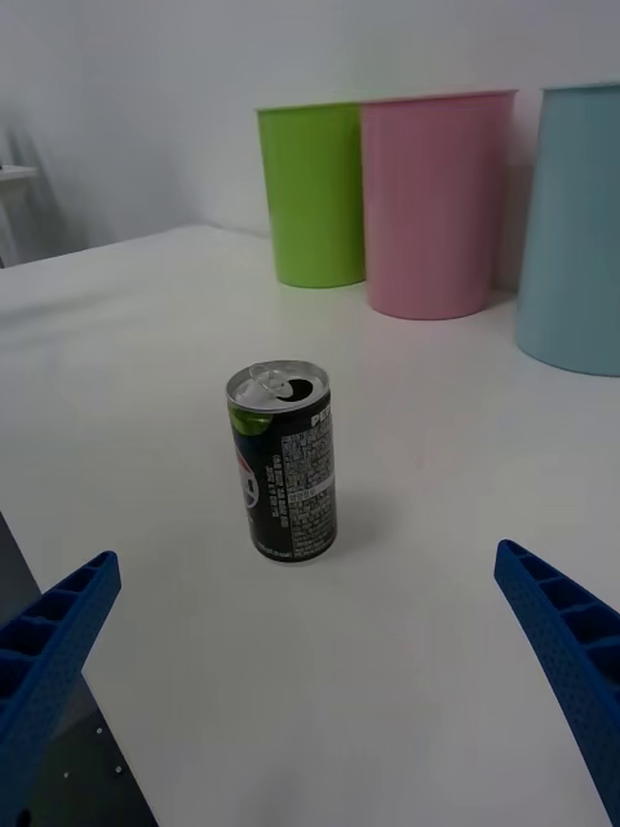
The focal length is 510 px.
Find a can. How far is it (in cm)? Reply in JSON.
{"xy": [286, 461], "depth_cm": 24.9}
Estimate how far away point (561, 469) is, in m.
0.342
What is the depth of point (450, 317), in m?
0.583
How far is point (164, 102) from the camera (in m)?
1.042
